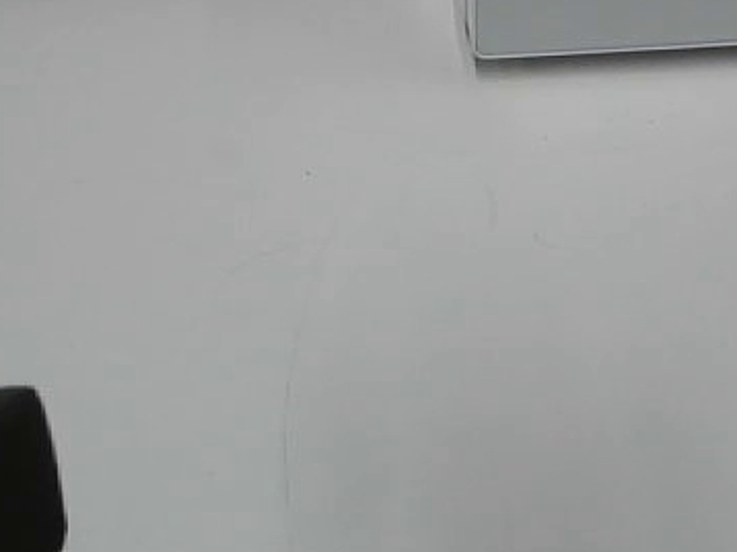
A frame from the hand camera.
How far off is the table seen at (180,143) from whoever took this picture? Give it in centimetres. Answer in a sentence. Relative to the camera, the table seen at (180,143) sits at a depth of 52.6 cm.
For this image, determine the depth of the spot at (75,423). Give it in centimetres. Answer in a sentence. From the viewpoint of this photo, the spot at (75,423) is 42.8 cm away.
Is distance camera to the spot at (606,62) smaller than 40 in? Yep.
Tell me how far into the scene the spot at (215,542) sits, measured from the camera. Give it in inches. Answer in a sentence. From the lens, the spot at (215,542) is about 15.4 in away.
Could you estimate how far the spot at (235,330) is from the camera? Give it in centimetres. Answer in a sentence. From the lens, the spot at (235,330) is about 45.0 cm away.
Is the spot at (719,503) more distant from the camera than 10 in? Yep.
